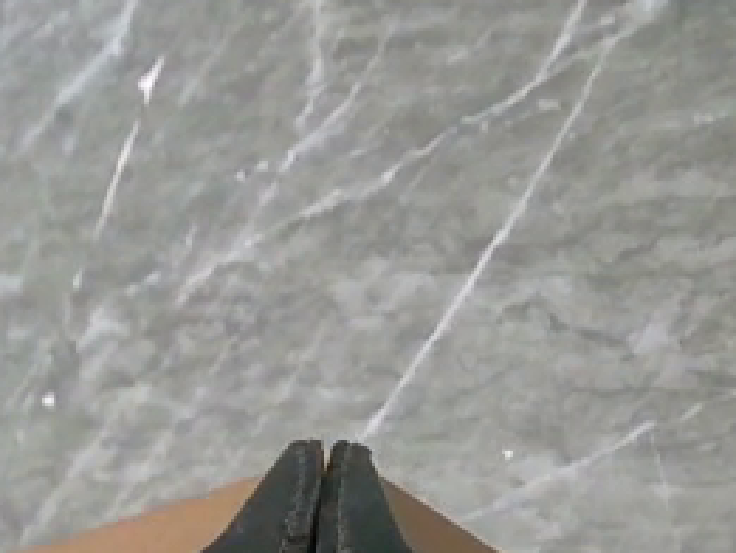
Looking through the camera, the surface at (342, 150) is about 447 millimeters away.
From the surface at (461, 227) to the surface at (201, 410) it is 118 millimeters.
The distance from the camera to the surface at (201, 410) is 414 millimeters.
Judging by eye, the surface at (604, 416) is 343 millimeters from the camera.
